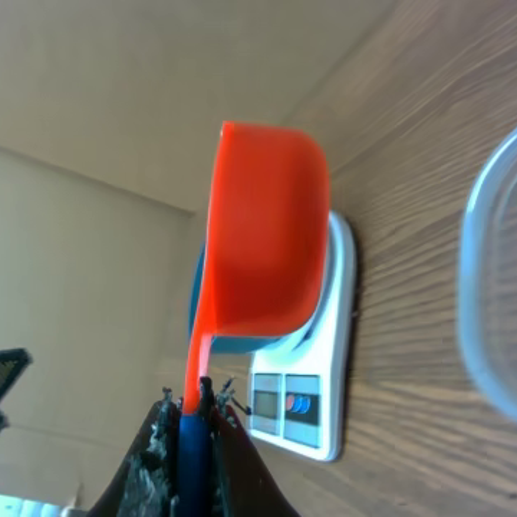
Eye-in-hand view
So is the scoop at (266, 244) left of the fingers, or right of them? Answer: right
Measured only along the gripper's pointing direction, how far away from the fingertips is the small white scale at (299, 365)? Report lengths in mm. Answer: 254 mm
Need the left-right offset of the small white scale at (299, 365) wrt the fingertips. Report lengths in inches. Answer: right by 3.0 in
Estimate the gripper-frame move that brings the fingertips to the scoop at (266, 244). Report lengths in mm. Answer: right by 14 mm; up by 28 mm; forward by 30 mm
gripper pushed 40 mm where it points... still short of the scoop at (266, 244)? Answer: no
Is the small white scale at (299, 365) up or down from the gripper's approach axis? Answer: down
